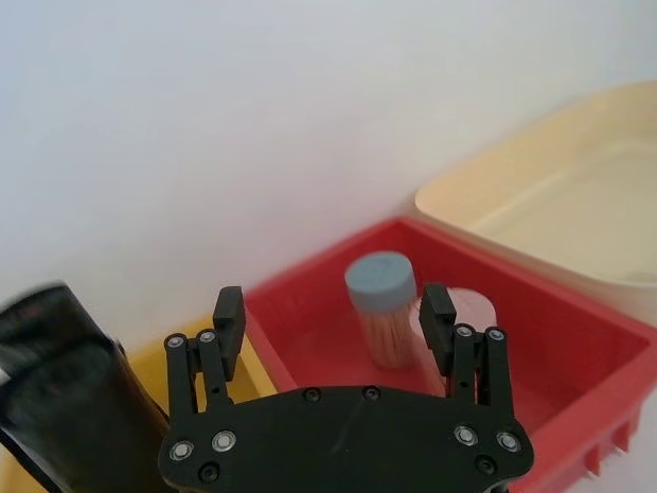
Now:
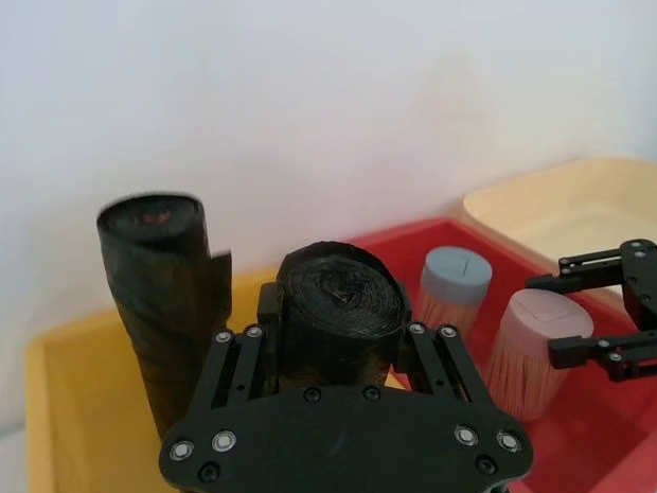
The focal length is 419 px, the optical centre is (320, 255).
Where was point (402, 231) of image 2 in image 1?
[349, 244]
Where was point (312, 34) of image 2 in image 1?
[163, 104]
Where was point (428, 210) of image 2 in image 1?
[379, 214]
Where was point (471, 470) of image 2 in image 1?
on the gripper
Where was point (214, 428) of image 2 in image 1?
on the gripper
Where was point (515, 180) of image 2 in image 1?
[481, 153]
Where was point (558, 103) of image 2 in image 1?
[505, 58]
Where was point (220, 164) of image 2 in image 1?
[122, 241]
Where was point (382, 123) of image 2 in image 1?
[279, 152]
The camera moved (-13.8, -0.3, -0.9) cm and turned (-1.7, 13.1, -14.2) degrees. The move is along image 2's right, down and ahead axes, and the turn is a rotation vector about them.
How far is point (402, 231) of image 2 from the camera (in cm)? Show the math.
In image 1: (349, 244)
Lens distortion: small
With the camera's turn undone = (349, 244) rotated by (1.7, -13.1, 14.2) degrees = (257, 227)
Parallax in x = 257 - 402 = -145 px
Pixels from centre = 257 - 320 = -63 px
Depth = (focal length * move right - pixels from centre * move ahead) / parallax = (419 * (-13.8) - (-63) * (-0.9)) / (-145) = (-5782.2 - 56.7) / (-145) = -5838.9 / (-145) = 40.3 cm
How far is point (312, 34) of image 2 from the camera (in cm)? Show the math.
In image 1: (163, 104)
Lens distortion: small
With the camera's turn undone = (163, 104) rotated by (1.7, -13.1, 14.2) degrees = (91, 21)
Parallax in x = 91 - 312 = -221 px
Pixels from centre = 91 - 320 = -229 px
Depth = (focal length * move right - pixels from centre * move ahead) / parallax = (419 * (-13.8) - (-229) * (-0.9)) / (-221) = (-5782.2 - 206.1) / (-221) = -5988.3 / (-221) = 27.1 cm
